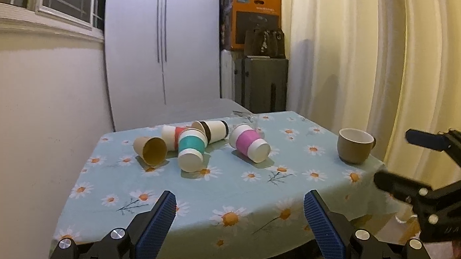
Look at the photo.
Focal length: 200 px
the brown mug camera depth (millimeters) ... 435
true distance the orange box at pixel (246, 7) to the brown mug at pixel (356, 144) (millimeters) ... 1364
estimated width of the teal-sleeved cup at pixel (191, 141) (millimeters) ... 59
